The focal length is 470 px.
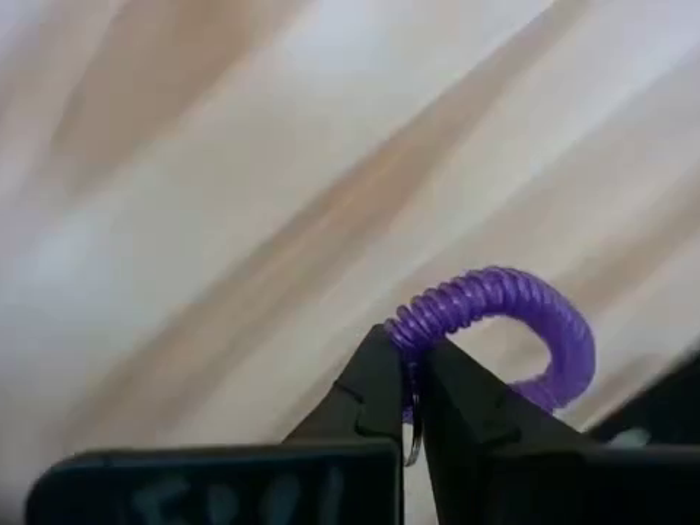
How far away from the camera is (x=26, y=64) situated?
0.129 m

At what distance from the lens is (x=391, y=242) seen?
0.572ft

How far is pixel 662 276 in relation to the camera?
21.4 cm

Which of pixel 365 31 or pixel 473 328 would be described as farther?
pixel 473 328

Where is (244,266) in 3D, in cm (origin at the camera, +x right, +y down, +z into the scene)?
(-3.6, 0.1, 16.5)

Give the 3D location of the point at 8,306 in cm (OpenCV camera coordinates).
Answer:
(-10.8, 1.4, 15.2)

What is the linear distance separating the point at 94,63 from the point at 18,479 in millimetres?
152

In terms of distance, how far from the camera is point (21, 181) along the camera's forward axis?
0.457 feet

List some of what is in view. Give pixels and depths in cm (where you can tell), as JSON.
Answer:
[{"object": "purple coil", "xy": [413, 331], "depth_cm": 9.6}, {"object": "purple spring keychain", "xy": [519, 312]}, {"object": "thin metal ring", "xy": [410, 439]}]

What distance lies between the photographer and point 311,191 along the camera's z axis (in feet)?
0.525

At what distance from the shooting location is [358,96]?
15.1 cm

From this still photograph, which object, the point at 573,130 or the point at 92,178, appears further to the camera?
the point at 573,130

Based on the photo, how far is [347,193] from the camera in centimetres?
16.3

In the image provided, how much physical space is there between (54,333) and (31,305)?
12 mm

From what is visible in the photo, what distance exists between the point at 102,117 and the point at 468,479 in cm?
13.4

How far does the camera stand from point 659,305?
221mm

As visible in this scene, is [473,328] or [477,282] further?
[473,328]

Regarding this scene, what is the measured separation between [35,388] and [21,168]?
7.7 cm
